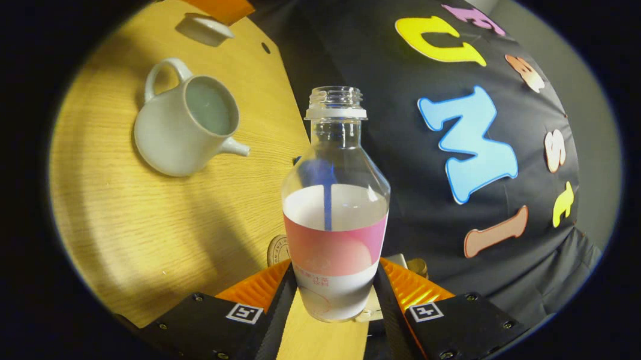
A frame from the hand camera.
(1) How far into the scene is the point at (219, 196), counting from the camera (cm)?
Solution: The camera is 17.7 cm from the point at (219, 196).
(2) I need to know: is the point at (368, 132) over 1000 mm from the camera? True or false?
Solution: False
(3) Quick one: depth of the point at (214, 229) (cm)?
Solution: I'd say 15.1 cm.
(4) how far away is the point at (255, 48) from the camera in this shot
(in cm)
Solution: Maybe 39.4 cm.
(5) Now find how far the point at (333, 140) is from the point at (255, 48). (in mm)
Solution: roughly 543 mm
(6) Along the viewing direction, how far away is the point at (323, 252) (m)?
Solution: Approximately 0.081 m.
